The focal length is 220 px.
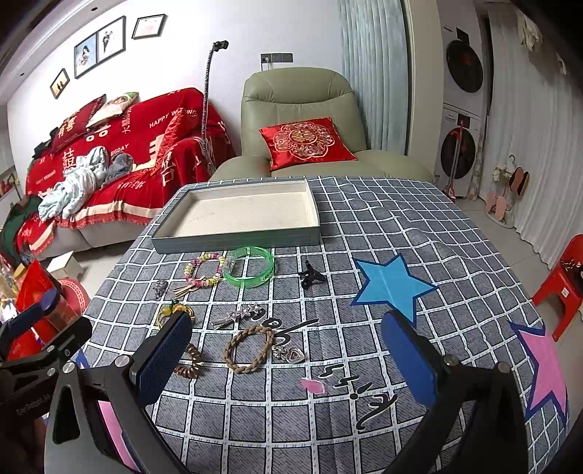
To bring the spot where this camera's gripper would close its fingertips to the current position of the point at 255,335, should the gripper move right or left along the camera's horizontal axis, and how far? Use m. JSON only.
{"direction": "left", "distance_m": 0.034}

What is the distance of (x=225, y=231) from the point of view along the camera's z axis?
0.397 meters

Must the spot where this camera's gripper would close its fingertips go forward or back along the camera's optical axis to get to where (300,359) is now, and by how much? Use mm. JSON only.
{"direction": "forward", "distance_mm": 78}

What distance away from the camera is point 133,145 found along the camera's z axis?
1277 millimetres

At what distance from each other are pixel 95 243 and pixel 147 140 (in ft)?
2.714

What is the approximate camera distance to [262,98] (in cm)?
115.8

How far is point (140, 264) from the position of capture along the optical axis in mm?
342

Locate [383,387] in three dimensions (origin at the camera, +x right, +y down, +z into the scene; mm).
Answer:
(95, 134, 173)

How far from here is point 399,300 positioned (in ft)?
0.841

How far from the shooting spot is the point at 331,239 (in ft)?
1.201

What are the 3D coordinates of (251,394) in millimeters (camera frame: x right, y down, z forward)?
(-32, 138, 180)

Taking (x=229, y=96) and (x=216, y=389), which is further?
(x=229, y=96)

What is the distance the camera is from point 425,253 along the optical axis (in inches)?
12.63

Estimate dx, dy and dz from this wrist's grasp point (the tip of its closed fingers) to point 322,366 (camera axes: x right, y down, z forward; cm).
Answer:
(3.6, 8.1, 7.1)

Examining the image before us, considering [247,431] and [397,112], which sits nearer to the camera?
[247,431]

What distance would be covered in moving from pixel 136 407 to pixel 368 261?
323mm

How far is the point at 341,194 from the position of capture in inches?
19.58

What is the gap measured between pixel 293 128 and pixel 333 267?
39.31 inches

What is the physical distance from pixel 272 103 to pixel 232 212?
1.088 metres

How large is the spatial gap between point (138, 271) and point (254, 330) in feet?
0.817

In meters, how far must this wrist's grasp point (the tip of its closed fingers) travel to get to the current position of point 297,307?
0.138

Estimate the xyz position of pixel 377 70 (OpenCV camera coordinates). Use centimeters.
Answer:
(55.0, -106.7, 93.2)

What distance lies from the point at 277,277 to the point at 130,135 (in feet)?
5.761

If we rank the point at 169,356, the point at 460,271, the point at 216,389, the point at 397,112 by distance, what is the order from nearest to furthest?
1. the point at 169,356
2. the point at 216,389
3. the point at 460,271
4. the point at 397,112

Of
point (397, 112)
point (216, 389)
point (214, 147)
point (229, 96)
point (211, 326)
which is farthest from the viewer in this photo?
point (229, 96)

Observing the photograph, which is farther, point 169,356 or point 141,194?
point 141,194

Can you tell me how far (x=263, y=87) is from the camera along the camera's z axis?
112.2 cm
